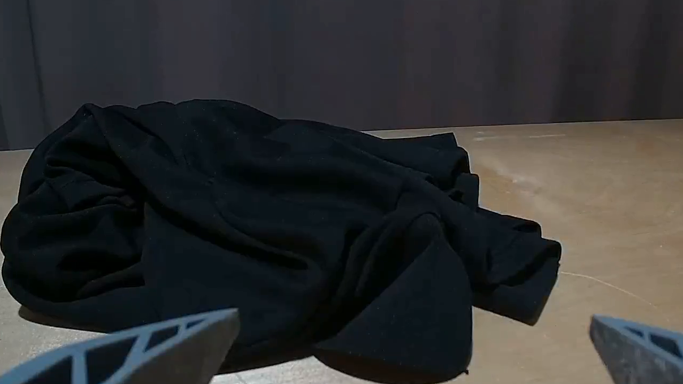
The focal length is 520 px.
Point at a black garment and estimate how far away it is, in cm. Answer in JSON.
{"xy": [256, 224], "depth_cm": 22.7}
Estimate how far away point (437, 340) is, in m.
0.214
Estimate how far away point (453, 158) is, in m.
0.360
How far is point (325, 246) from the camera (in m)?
0.216
